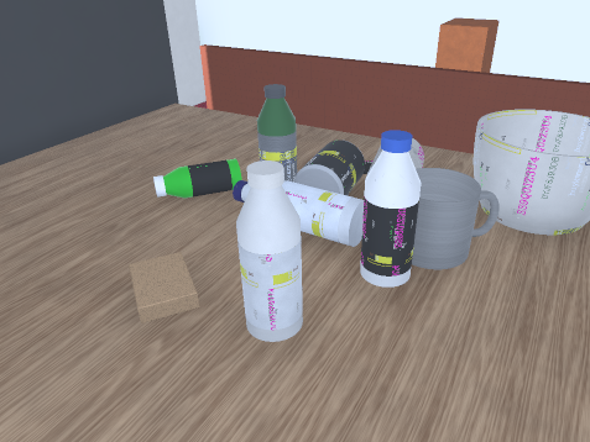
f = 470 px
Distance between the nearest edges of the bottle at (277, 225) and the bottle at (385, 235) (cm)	9 centimetres
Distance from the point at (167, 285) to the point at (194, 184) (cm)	23 centimetres
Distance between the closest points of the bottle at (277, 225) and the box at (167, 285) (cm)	5 centimetres
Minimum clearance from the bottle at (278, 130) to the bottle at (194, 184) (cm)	3 centimetres
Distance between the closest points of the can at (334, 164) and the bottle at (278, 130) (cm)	2 centimetres
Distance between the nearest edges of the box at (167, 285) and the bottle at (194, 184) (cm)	16 centimetres
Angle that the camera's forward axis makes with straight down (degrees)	60 degrees
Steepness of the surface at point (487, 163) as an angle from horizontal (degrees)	86 degrees
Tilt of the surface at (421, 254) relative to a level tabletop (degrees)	90 degrees
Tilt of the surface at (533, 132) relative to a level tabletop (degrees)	86 degrees
